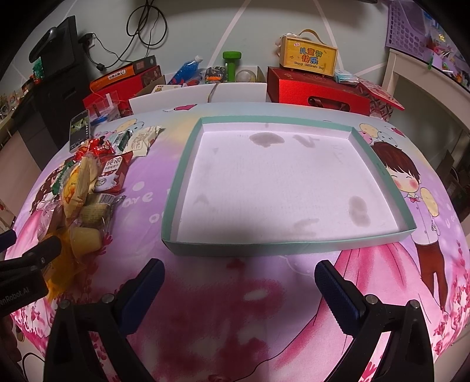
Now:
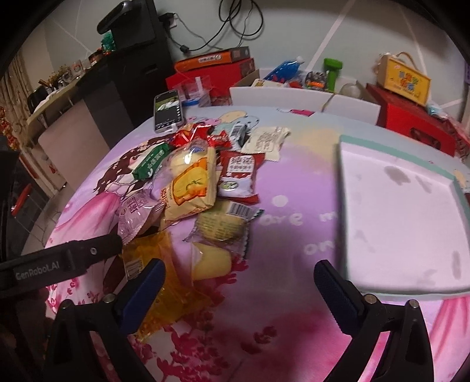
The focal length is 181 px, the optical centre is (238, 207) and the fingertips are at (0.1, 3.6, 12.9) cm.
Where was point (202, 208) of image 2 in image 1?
[81, 202]
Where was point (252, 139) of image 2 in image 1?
[129, 142]
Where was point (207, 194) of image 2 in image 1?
[76, 190]
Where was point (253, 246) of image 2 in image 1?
[116, 224]
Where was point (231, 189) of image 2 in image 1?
[102, 184]
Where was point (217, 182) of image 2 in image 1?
[90, 181]
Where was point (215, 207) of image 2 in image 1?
[92, 200]
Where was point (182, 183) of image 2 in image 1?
[67, 187]
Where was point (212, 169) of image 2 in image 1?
[83, 172]
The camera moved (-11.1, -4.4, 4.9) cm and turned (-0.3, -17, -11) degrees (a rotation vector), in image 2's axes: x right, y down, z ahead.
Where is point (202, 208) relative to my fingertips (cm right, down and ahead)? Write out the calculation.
Match in image 1: (81, 202)
Lens distortion: too large to triangulate
Depth by eye ≈ 17.9 cm
Right of the camera = (x - centre x) × depth / focal length = (202 - 238) × 17.9 / 181 = -3.6 cm
Down from the camera = (y - centre y) × depth / focal length = (208 - 207) × 17.9 / 181 = 0.1 cm
From the fingertips = (right, down, depth) - fingertips = (-3.6, 0.1, 17.9) - (0.1, 3.6, 12.9) = (-3.7, -3.5, 5.0) cm
If I closed now, would that point be between the fingertips? no
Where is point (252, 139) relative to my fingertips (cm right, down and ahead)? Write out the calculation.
Match in image 1: (129, 142)
Lens distortion: too large to triangulate
Depth by eye ≈ 27.7 cm
Right of the camera ≈ 2.3 cm
Down from the camera ≈ -11.0 cm
From the fingertips = (right, down, depth) - fingertips = (2.3, -11.0, 27.7) - (0.1, 3.6, 12.9) = (2.2, -14.6, 14.8) cm
If I closed now, would that point be between the fingertips? no
